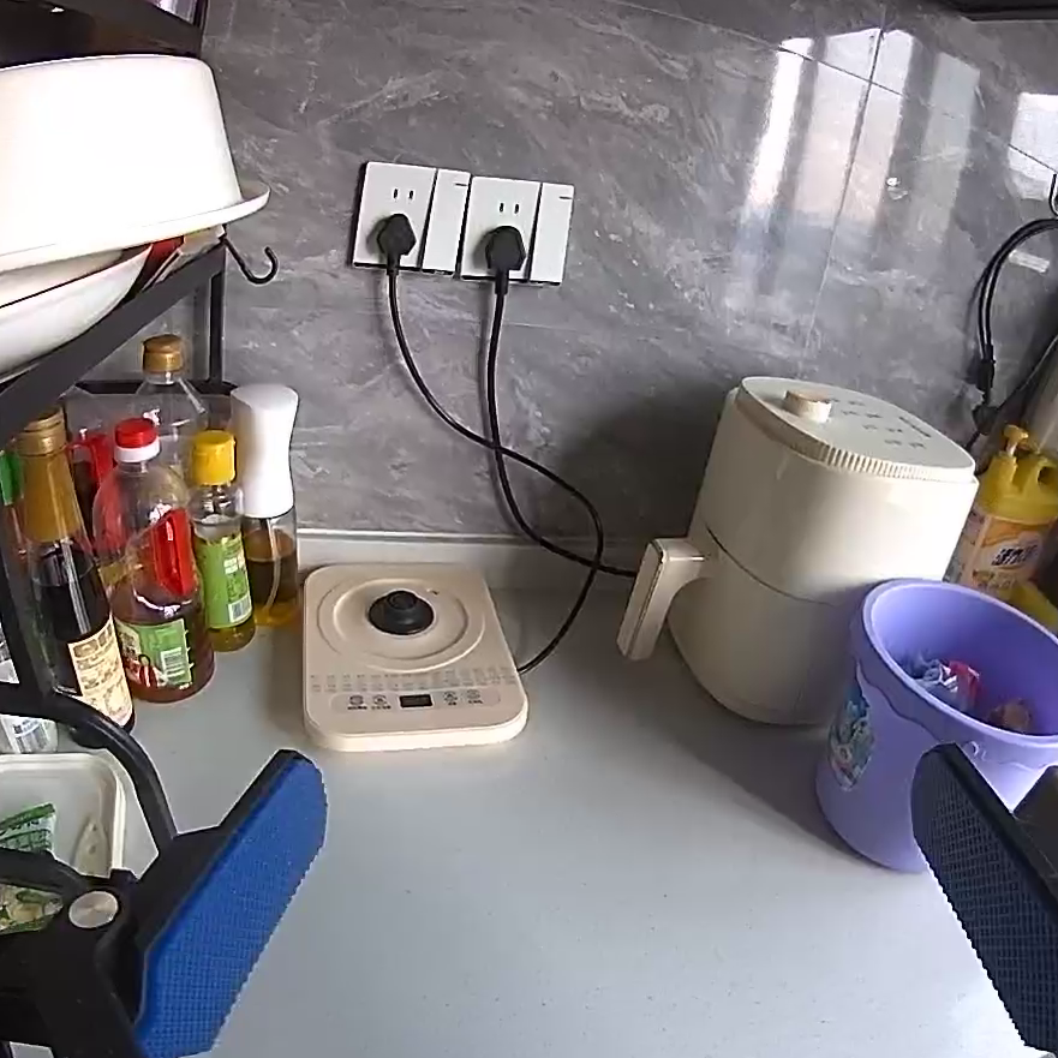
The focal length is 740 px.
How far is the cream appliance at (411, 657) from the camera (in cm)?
60.2
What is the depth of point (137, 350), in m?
0.519
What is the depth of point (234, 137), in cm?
46.4
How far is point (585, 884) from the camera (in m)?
0.448
